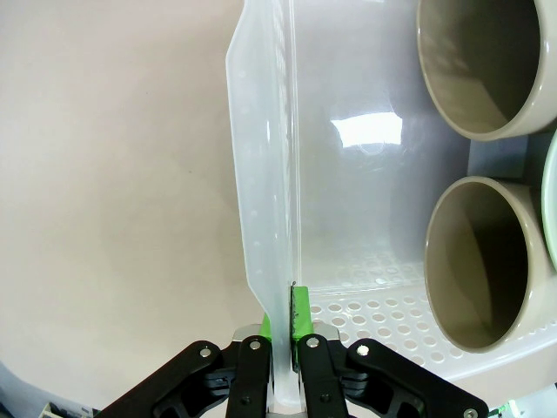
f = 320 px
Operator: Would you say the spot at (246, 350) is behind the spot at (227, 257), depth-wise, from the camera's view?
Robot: no
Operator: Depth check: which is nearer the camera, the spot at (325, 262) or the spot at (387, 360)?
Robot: the spot at (387, 360)
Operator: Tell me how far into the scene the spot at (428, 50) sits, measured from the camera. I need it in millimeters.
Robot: about 139 mm
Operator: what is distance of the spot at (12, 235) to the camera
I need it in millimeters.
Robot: about 209 mm
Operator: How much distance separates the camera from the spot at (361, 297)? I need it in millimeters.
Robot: about 202 mm
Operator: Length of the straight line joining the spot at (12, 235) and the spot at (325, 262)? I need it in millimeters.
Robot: about 268 mm
